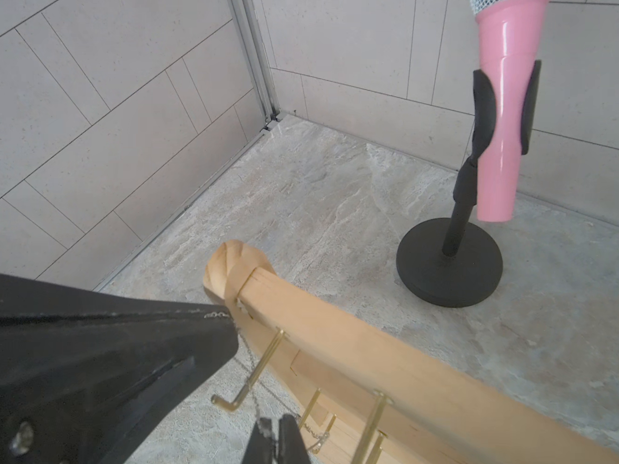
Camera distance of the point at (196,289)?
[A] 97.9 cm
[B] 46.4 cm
B
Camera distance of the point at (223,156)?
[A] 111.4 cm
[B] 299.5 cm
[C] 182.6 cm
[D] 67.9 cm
D
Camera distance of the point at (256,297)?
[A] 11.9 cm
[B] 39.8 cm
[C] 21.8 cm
A
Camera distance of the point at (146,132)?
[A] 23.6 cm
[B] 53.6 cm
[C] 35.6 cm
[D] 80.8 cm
B
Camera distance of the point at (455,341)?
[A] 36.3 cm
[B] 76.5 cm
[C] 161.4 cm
A
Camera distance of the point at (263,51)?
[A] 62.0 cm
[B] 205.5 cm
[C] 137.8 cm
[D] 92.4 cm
A
